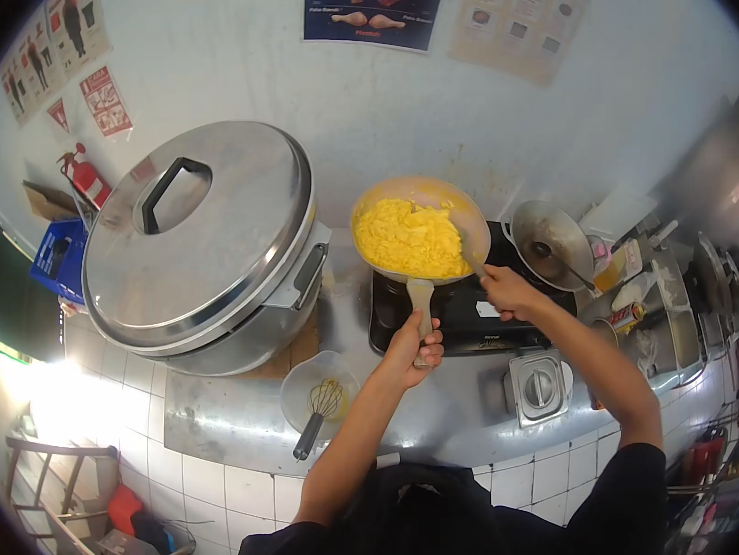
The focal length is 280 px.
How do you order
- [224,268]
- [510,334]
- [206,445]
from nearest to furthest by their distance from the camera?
[224,268] → [206,445] → [510,334]

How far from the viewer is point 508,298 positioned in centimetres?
38.9

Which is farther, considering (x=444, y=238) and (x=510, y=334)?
(x=510, y=334)

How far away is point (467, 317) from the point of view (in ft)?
2.57

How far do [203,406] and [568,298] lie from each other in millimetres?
1038

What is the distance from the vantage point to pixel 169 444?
527 mm

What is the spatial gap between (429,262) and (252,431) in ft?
1.90

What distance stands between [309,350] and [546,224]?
0.75 meters

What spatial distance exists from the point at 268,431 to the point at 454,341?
54.6 centimetres

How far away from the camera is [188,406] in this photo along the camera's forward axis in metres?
0.58

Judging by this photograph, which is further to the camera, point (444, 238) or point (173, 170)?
point (444, 238)

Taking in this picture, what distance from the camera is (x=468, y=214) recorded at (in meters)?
0.65

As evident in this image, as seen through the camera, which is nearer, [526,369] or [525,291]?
[525,291]

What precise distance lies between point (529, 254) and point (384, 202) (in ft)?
1.40

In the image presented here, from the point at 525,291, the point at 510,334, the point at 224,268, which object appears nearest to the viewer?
the point at 224,268

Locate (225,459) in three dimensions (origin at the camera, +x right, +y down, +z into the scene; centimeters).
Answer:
(-36.6, 45.2, 53.4)

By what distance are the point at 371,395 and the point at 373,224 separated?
380 mm

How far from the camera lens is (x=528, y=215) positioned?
0.67m

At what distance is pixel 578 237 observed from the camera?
2.081 ft

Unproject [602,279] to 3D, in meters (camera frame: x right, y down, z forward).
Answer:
(0.799, 0.008, 0.734)

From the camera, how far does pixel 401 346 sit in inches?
15.80

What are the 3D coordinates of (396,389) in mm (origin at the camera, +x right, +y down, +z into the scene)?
(37, 158, 377)

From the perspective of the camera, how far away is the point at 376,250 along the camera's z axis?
59.3 cm
